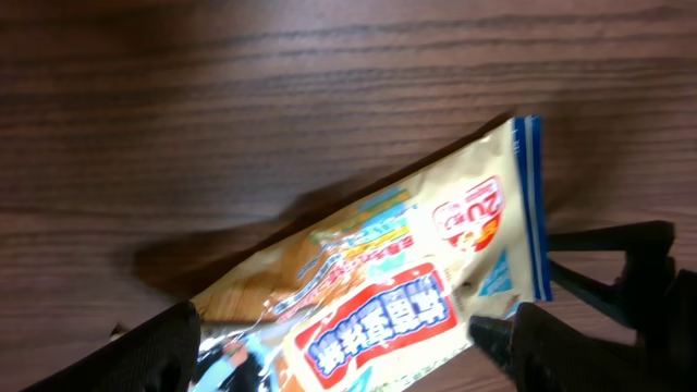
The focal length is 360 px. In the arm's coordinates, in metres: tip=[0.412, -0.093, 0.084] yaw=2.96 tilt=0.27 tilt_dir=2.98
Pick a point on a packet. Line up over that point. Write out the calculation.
Packet: pixel (350, 303)
Where the gripper would land: (298, 187)
Error right in the picture ~ 0.021 m
Error up in the picture ~ -0.061 m
Picture right, in the arm's axes = (cos(yaw), sin(yaw)) = (cos(2.96), sin(2.96)) = (-0.984, 0.181)
Picture up, in the arm's axes = (-sin(yaw), cos(yaw)) = (-0.181, -0.984)
Move = error right * picture right + error up * picture up = 0.021 * (-0.984, 0.181) + (-0.061) * (-0.181, -0.984) = (-0.010, 0.064) m
Target = tip + move = (0.412, -0.093) + (-0.010, 0.064) = (0.402, -0.029) m
Length of the move = sqrt((-0.010)**2 + 0.064**2) = 0.065 m
Lined up already (within 0.02 m)? 0.065 >= 0.02, so no
